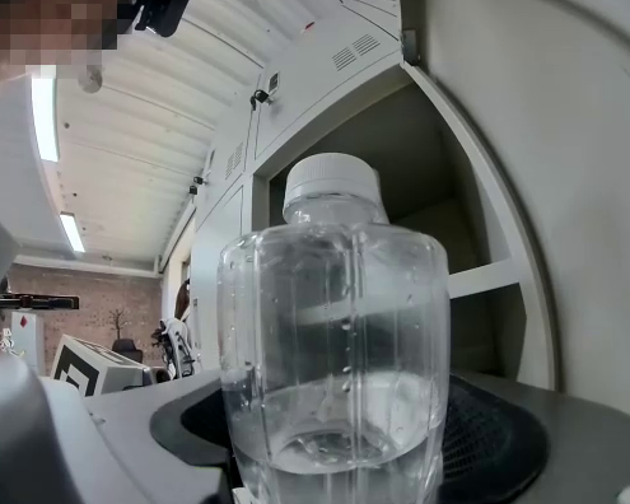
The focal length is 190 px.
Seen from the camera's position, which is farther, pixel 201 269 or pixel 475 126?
pixel 201 269

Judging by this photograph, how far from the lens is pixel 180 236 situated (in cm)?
281.5

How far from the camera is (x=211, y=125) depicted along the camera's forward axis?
5.070ft

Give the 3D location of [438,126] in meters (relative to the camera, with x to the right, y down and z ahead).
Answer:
(0.184, -0.200, 0.236)

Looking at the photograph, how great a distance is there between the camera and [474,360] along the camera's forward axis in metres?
0.317

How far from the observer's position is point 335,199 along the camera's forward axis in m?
0.075

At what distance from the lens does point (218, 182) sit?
416 mm

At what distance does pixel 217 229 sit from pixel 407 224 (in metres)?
0.476

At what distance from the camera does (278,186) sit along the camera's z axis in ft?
1.021

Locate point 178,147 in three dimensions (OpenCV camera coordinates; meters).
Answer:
(-1.392, -1.075, 1.660)

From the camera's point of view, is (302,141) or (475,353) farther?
(475,353)

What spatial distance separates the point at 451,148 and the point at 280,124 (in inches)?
10.23

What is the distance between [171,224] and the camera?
2853 mm

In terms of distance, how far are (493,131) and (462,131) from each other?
2.1 cm

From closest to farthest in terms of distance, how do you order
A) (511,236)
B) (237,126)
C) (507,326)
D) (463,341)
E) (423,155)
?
(511,236) → (507,326) → (423,155) → (463,341) → (237,126)

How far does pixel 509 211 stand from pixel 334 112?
211mm

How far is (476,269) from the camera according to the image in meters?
0.123
